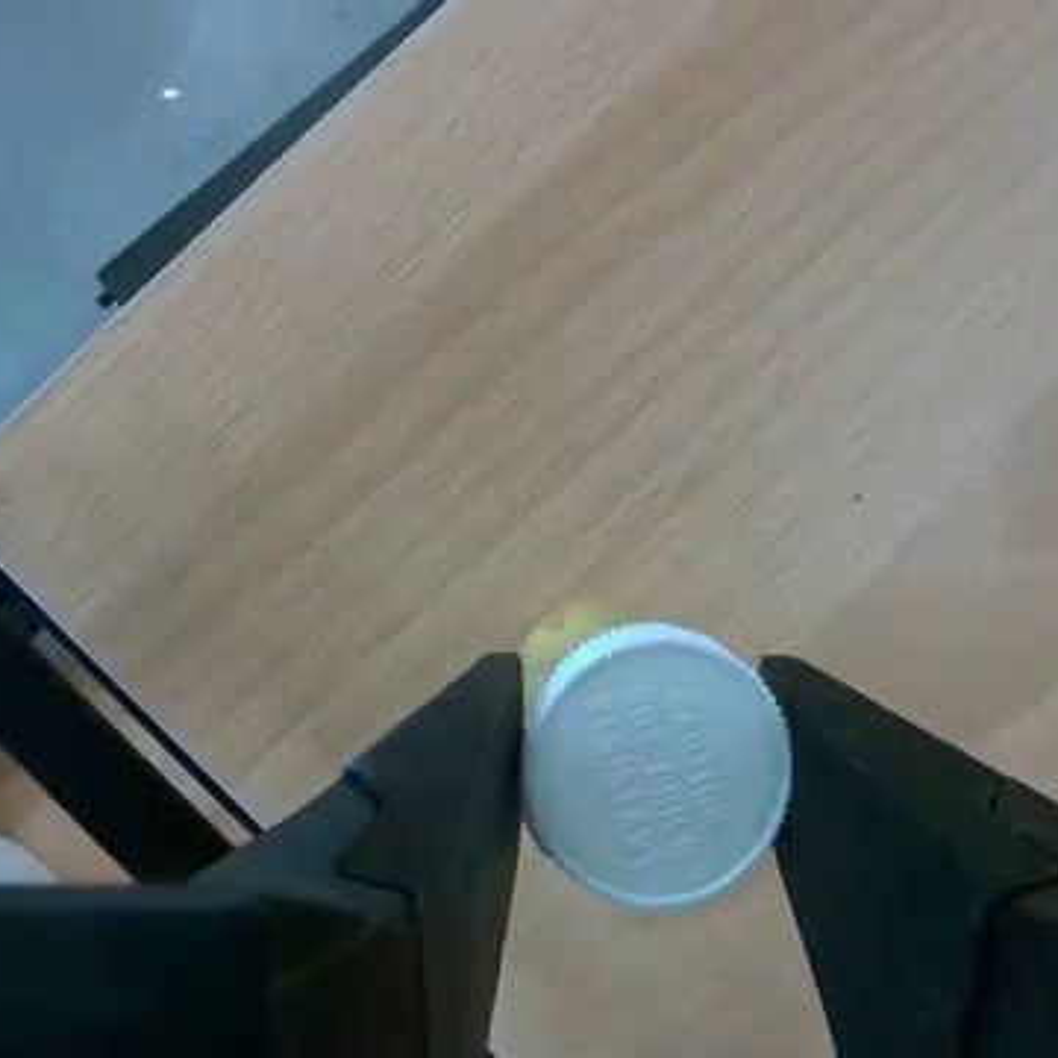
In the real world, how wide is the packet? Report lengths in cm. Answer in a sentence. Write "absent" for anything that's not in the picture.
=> absent
